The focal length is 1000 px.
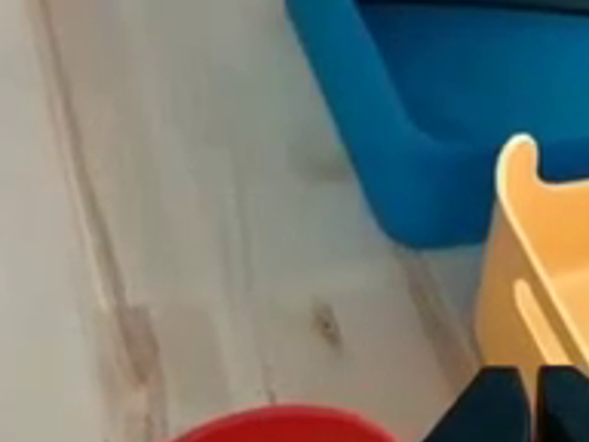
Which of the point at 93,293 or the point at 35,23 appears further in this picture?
the point at 35,23

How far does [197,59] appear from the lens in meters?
0.45

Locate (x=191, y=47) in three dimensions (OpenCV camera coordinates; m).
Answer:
(-0.043, -0.076, 0.456)

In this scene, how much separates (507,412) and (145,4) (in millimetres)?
408

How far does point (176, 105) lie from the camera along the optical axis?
432mm

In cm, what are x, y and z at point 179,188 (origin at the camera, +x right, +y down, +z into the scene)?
(-4.3, -1.2, 40.2)

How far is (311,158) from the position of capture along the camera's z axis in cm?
42.3

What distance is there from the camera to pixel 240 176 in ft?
1.35

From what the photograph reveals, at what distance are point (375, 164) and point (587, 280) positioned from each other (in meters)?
0.10

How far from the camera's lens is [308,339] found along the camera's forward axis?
36.3cm

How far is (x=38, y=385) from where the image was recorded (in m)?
0.34

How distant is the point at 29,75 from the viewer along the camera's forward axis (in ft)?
1.41

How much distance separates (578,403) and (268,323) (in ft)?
0.92

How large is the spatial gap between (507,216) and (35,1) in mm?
252

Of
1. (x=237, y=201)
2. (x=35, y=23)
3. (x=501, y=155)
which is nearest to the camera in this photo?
(x=501, y=155)

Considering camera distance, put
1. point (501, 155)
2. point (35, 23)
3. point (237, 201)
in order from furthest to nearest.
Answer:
point (35, 23)
point (237, 201)
point (501, 155)

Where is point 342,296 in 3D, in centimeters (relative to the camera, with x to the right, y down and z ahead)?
(1.9, 2.8, 37.8)

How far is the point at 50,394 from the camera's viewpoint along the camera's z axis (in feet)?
1.11

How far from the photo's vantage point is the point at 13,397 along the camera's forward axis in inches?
13.19

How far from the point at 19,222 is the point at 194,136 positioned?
0.08m

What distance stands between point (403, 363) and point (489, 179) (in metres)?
0.07

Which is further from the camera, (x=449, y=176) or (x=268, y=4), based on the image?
(x=268, y=4)

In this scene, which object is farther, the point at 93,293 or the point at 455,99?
the point at 455,99
